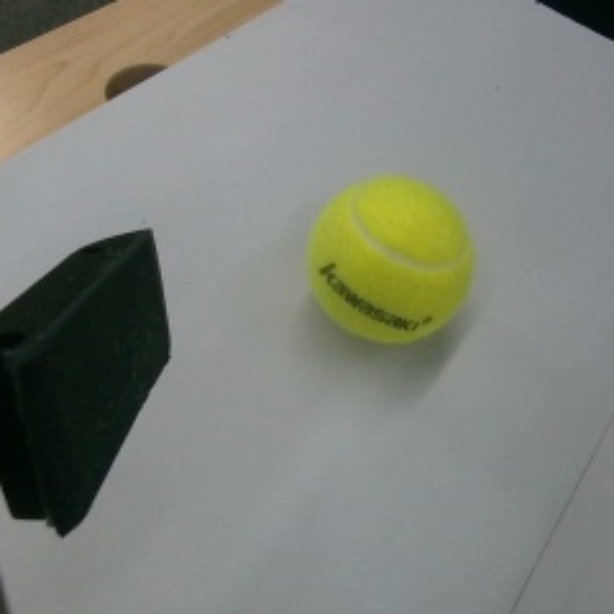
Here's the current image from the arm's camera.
[request] will need to grip the tennis ball near (390, 239), how wide is it
[reply] 6.2 cm
